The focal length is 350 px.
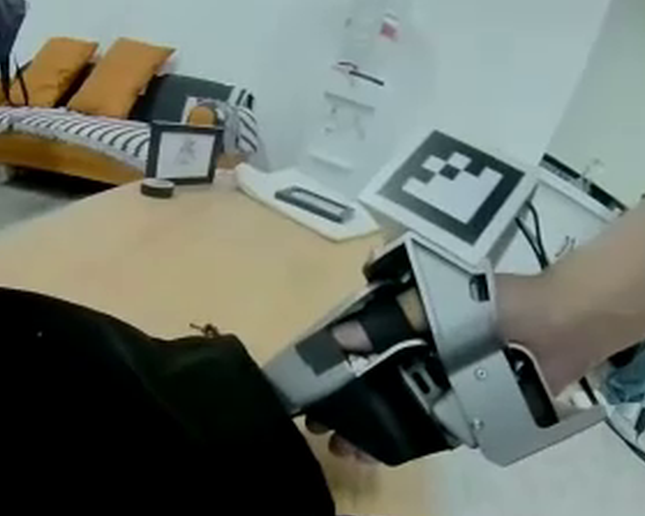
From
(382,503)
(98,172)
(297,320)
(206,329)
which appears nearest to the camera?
(382,503)

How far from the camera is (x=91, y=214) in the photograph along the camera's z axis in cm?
42.6

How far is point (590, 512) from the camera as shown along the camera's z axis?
743 mm

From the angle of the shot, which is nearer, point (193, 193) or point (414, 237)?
point (414, 237)

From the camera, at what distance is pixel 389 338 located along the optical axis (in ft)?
0.497

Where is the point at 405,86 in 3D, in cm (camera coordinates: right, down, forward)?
(41.7, -89.4, 178.5)

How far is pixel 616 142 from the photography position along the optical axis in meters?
1.848

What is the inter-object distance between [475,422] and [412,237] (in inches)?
3.32

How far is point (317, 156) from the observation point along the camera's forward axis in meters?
1.647

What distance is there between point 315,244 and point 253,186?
8.87 inches

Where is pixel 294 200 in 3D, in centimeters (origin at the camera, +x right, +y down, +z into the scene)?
(-5.4, -11.5, 70.6)

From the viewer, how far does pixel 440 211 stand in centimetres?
14.7

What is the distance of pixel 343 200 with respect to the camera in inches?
32.31

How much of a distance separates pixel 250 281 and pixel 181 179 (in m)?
0.346

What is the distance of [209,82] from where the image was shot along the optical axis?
1.790m

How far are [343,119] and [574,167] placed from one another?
1481 millimetres

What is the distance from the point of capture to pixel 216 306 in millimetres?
320

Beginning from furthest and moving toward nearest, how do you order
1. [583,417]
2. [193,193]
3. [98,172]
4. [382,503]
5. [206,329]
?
1. [98,172]
2. [193,193]
3. [206,329]
4. [382,503]
5. [583,417]

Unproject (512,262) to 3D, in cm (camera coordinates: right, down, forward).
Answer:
(91.7, -1.1, 160.2)

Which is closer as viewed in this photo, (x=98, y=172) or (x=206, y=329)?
(x=206, y=329)

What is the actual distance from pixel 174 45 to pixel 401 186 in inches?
83.29

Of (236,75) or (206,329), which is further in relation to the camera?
(236,75)

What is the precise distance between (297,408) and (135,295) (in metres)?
0.217
